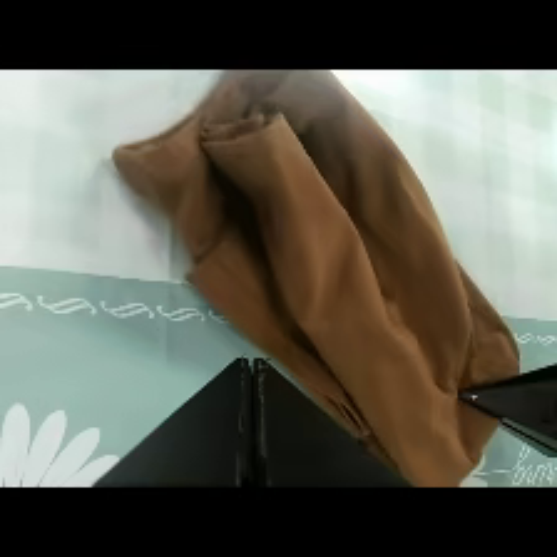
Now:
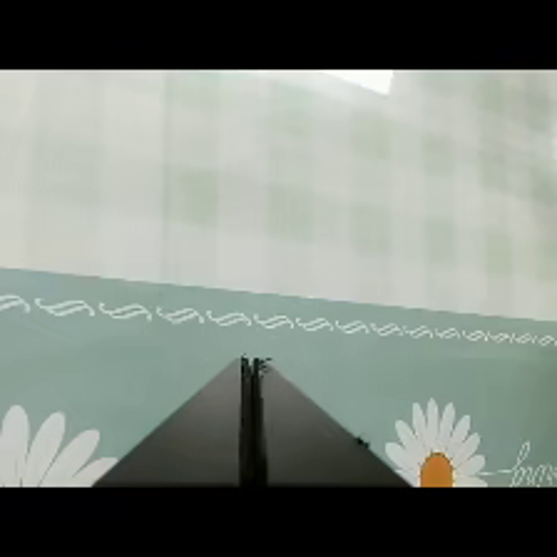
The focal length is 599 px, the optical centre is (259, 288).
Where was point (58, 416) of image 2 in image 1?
[59, 414]
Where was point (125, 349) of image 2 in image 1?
[127, 347]
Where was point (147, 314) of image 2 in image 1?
[149, 312]
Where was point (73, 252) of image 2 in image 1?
[75, 249]
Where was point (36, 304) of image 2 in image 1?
[37, 302]
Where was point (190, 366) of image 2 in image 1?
[191, 365]
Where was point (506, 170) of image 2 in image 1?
[509, 169]
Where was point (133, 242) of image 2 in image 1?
[135, 239]
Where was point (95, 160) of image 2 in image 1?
[98, 156]
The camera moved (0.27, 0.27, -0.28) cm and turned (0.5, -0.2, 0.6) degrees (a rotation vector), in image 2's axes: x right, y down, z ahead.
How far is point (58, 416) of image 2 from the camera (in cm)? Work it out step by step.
Same point in image 1: (59, 414)
Lens distortion: small
With the camera's turn undone = (59, 414) rotated by (-0.5, 0.2, -0.6) degrees = (62, 421)
Disparity in y = 421 − 416 = 5 px, too small to triangulate
Depth ≈ 32.0 cm
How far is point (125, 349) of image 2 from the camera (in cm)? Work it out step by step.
Same point in image 1: (127, 347)
Lens distortion: small
With the camera's turn undone = (127, 347) rotated by (-0.5, 0.2, -0.6) degrees = (130, 354)
Disparity in x = 130 − 125 = 5 px, too small to triangulate
Depth ≈ 34.6 cm
